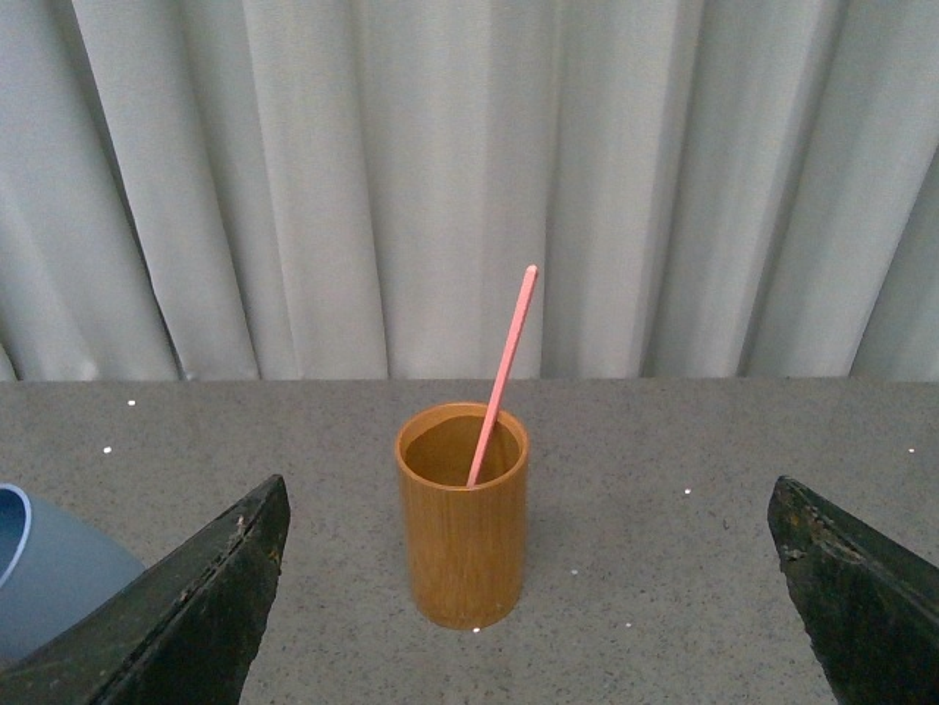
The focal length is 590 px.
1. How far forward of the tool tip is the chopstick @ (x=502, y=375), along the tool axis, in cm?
23.8 cm
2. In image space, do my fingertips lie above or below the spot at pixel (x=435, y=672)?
above
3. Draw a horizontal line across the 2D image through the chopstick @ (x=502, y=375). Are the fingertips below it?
yes
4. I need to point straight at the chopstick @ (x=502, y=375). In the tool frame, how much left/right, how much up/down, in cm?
1.1 cm right; 12.3 cm down
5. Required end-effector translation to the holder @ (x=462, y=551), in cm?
1.3 cm left; 20.0 cm down; 16.5 cm forward
